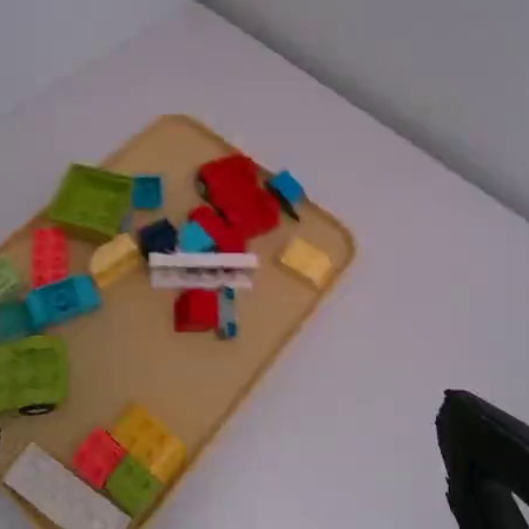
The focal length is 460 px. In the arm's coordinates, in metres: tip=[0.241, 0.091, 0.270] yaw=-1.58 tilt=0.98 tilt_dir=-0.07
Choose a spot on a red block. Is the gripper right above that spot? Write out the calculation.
Red block: at (99, 455)
Spot straight below the gripper: (181, 490)
Error right in the image ≈ -0.064 m
Error up in the image ≈ 0.022 m
Image right, in the arm's axes = (cos(yaw), sin(yaw)) = (cos(-1.58), sin(-1.58)) = (-0.009, -1.000)
Image up, in the arm's axes = (-sin(yaw), cos(yaw)) = (1.000, -0.009)
Move = error right × image right + error up × image up = -0.064 × (-0.009, -1.000) + 0.022 × (1.000, -0.009) = (0.023, 0.064) m
Goal = tip + move = (0.241, 0.091) + (0.023, 0.064) = (0.264, 0.155) m
Length of the move = √(0.023² + 0.064²) = 0.068 m
Lined up (within 0.02 m)? 0.068 ≥ 0.02, so no
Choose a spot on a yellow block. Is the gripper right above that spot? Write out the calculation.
Yellow block: at (138, 431)
Spot straight below the gripper: (181, 490)
Error right in the image ≈ -0.035 m
Error up in the image ≈ 0.041 m
Image right, in the arm's axes = (cos(yaw), sin(yaw)) = (cos(-1.58), sin(-1.58)) = (-0.009, -1.000)
Image up, in the arm's axes = (-sin(yaw), cos(yaw)) = (1.000, -0.009)
Move = error right × image right + error up × image up = -0.035 × (-0.009, -1.000) + 0.041 × (1.000, -0.009) = (0.041, 0.035) m
Goal = tip + move = (0.241, 0.091) + (0.041, 0.035) = (0.282, 0.126) m
Length of the move = √(0.041² + 0.035²) = 0.054 m
Lined up (within 0.02 m)? 0.054 ≥ 0.02, so no
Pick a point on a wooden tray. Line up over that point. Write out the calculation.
Wooden tray: at (190, 376)
Spot straight below the gripper: (181, 490)
Error right in the image ≈ 0.005 m
Error up in the image ≈ 0.090 m
Image right, in the arm's axes = (cos(yaw), sin(yaw)) = (cos(-1.58), sin(-1.58)) = (-0.009, -1.000)
Image up, in the arm's axes = (-sin(yaw), cos(yaw)) = (1.000, -0.009)
Move = error right × image right + error up × image up = 0.005 × (-0.009, -1.000) + 0.090 × (1.000, -0.009) = (0.090, -0.006) m
Goal = tip + move = (0.241, 0.091) + (0.090, -0.006) = (0.331, 0.085) m
Length of the move = √(0.090² + (-0.006)²) = 0.090 m
Lined up already (within 0.02 m)? 0.090 ≥ 0.02, so no
